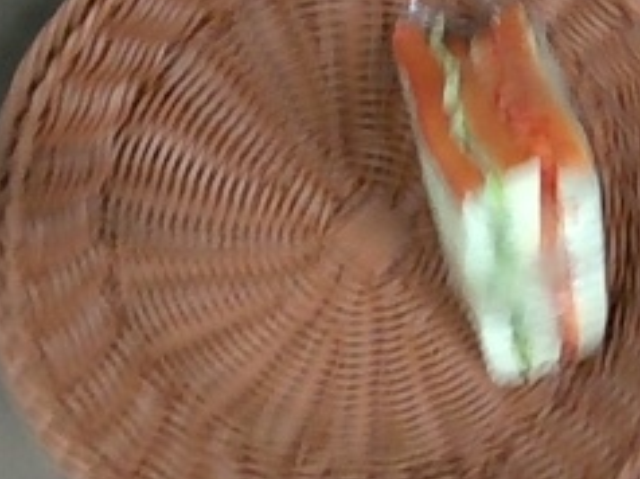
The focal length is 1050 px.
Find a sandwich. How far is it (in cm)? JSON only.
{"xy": [504, 192], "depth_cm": 31.0}
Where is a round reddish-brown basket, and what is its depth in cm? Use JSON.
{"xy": [208, 289], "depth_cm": 42.5}
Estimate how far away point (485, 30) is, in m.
0.387
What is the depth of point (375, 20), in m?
0.409
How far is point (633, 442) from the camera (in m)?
0.417
